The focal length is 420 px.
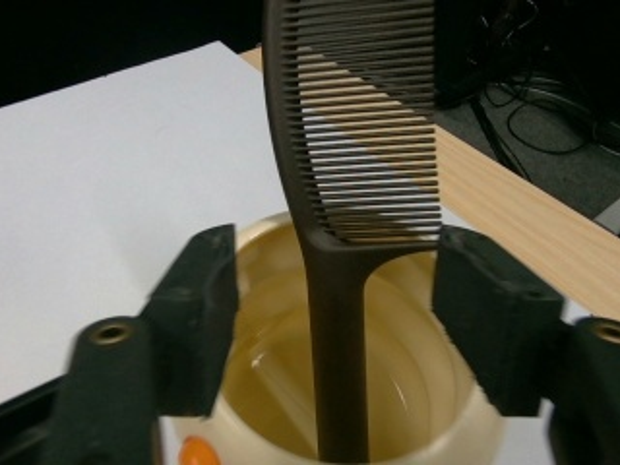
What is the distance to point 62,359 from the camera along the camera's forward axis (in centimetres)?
20.7

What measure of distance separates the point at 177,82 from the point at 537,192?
0.32 m

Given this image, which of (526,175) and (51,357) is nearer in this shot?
(51,357)

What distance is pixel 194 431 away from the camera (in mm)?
102

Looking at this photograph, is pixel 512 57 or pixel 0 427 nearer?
pixel 0 427

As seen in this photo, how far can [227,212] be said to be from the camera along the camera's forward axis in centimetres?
27.7

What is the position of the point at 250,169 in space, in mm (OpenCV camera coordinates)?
(-43, -46, 305)

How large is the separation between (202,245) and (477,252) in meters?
0.06

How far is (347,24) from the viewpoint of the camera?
0.10 meters

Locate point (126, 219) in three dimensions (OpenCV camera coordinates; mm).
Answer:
(-118, -8, 268)

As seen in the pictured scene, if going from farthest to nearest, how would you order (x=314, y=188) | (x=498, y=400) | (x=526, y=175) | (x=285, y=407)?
(x=526, y=175) → (x=285, y=407) → (x=314, y=188) → (x=498, y=400)

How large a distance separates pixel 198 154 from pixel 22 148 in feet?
0.43

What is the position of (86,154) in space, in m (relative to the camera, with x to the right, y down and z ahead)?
(-0.166, -0.058, 0.307)

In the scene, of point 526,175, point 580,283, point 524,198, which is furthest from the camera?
point 526,175

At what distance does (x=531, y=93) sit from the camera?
160.5 centimetres

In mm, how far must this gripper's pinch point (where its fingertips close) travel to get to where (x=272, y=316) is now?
92

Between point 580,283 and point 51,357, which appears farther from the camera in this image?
point 580,283

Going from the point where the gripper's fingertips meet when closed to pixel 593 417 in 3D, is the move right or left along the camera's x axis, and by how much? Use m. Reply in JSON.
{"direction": "right", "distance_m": 0.034}

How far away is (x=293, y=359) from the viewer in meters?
0.21

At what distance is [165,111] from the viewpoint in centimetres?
34.5

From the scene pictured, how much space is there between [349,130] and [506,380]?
61 millimetres

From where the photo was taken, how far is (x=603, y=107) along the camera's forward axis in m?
1.34

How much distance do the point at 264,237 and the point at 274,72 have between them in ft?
0.20

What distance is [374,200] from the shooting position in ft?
0.34

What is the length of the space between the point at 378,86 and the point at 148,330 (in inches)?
2.80

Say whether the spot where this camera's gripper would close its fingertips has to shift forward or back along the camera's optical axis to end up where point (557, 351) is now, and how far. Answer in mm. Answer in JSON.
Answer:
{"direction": "back", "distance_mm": 38}

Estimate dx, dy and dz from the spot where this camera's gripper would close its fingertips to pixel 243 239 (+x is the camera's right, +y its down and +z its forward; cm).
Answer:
(-2.8, -0.4, 2.0)
